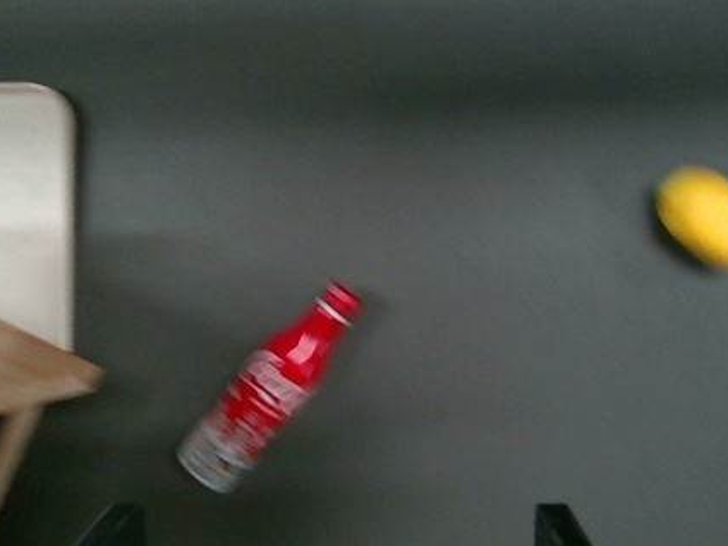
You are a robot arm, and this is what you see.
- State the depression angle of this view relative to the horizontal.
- 84°
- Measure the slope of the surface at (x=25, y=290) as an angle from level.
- 0°
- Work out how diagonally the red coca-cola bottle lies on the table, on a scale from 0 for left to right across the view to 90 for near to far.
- 50°
